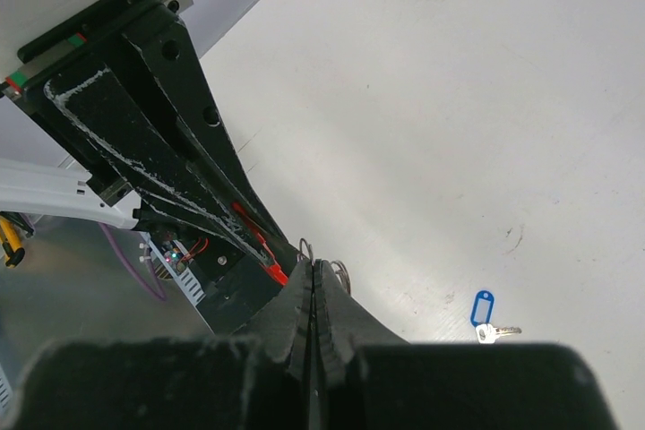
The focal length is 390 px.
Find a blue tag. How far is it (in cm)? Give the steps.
Location: (483, 299)
Edges: (478, 324), (487, 290)
Size in pixels = sqrt((487 - 478)^2 + (324 - 290)^2) = 35 px
True size: about 4.4 cm
Depth = focal length * true size / size in pixels = 390 * 4.4 / 35 = 49.0 cm
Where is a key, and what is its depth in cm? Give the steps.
Location: (488, 333)
Edges: (477, 333), (518, 333)
Size in pixels = 518 - 477 = 41 px
True size: about 4.9 cm
Depth = focal length * true size / size in pixels = 390 * 4.9 / 41 = 46.6 cm
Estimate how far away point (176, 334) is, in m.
0.589
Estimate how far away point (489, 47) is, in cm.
57.7
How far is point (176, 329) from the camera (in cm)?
59.0
